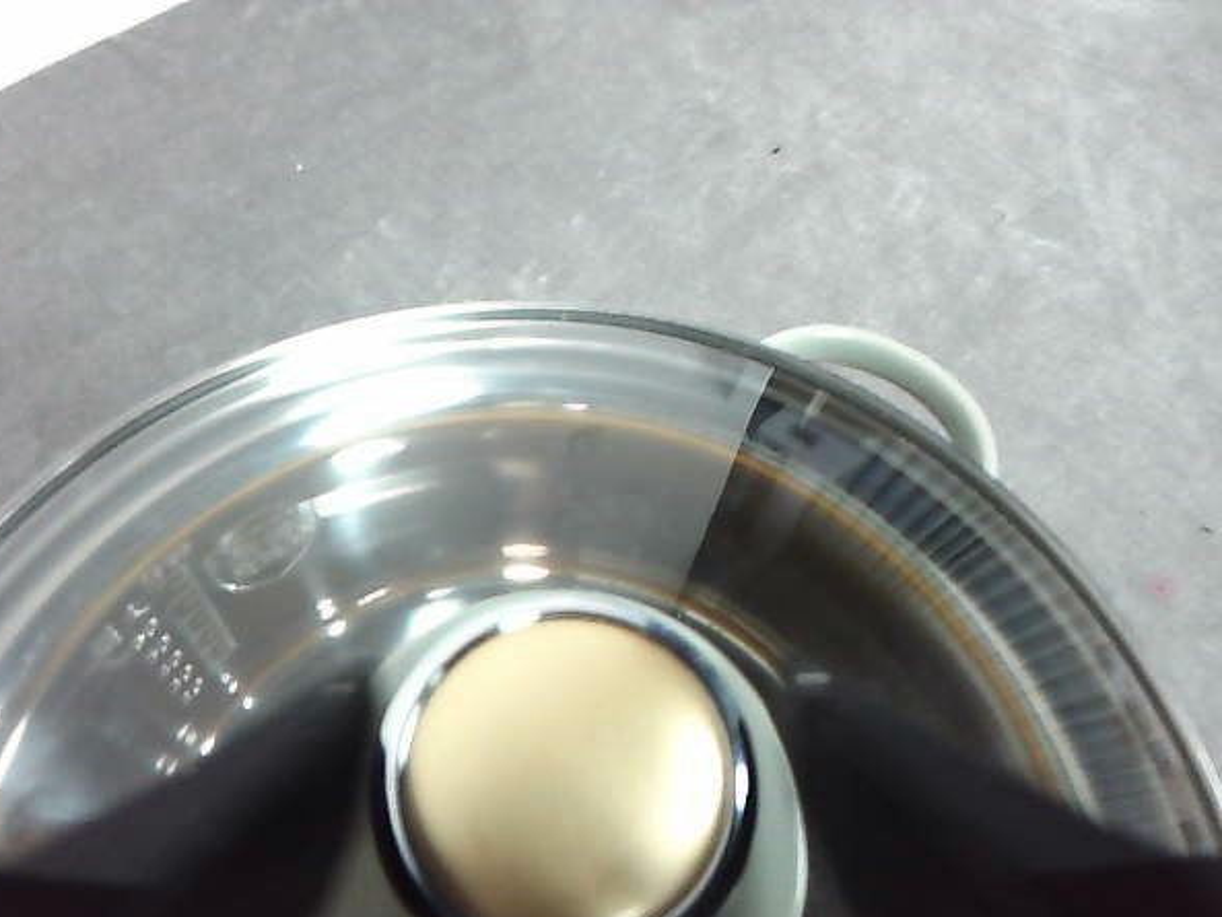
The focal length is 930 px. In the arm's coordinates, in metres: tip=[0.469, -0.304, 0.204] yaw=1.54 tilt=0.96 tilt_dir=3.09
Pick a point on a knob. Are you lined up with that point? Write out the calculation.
Knob: pixel (573, 784)
Spot straight below the gripper: (577, 684)
Error right in the picture ≈ -0.001 m
Error up in the picture ≈ -0.018 m
Picture right, in the arm's axes = (cos(yaw), sin(yaw)) = (cos(1.54), sin(1.54)) = (0.031, 1.000)
Picture up, in the arm's axes = (-sin(yaw), cos(yaw)) = (-1.000, 0.031)
Move = error right × picture right + error up × picture up = -0.001 × (0.031, 1.000) + (-0.018) × (-1.000, 0.031) = (0.018, -0.002) m
New position = tip + move = (0.469, -0.304) + (0.018, -0.002) = (0.487, -0.306) m
Distance to move = √(0.018² + (-0.002)²) = 0.018 m
Lined up (within 0.02 m)? 0.018 < 0.02, so yes
